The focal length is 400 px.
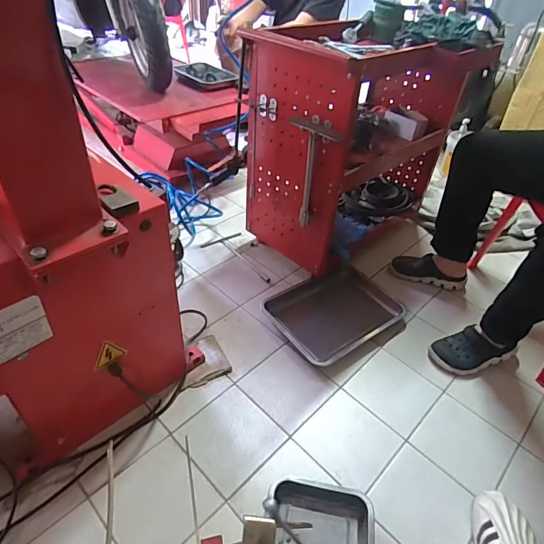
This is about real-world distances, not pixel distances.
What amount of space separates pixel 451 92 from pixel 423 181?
1.228 ft

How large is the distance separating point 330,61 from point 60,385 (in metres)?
0.965

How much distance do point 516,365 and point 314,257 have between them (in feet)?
2.322

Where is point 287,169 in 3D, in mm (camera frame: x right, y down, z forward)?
(51, -332, 1290)

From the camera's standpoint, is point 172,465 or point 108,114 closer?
point 172,465

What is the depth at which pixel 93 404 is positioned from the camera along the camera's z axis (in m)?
0.894

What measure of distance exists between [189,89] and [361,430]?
196.5cm

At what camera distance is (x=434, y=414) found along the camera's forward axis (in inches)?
41.63

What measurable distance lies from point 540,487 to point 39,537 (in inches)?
43.92

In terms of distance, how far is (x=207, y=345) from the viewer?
117.1cm

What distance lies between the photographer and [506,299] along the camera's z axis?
109.4cm

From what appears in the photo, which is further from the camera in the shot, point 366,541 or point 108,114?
point 108,114

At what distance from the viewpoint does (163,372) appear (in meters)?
0.993

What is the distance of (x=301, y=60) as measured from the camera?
3.537 ft

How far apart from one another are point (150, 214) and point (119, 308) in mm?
216

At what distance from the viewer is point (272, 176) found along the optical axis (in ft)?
4.399

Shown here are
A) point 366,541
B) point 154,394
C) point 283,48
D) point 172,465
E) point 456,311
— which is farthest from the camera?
point 456,311

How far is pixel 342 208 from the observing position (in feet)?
5.595

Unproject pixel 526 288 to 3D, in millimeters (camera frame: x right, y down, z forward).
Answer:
(677, 45, 1061)

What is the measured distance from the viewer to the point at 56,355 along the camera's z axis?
75.9 centimetres

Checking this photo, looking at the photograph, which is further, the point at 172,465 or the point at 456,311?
the point at 456,311

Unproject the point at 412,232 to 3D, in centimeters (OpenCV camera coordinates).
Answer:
(63.6, -17.9, 180.2)

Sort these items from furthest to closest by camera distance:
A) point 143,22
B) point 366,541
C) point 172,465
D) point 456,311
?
point 143,22, point 456,311, point 172,465, point 366,541
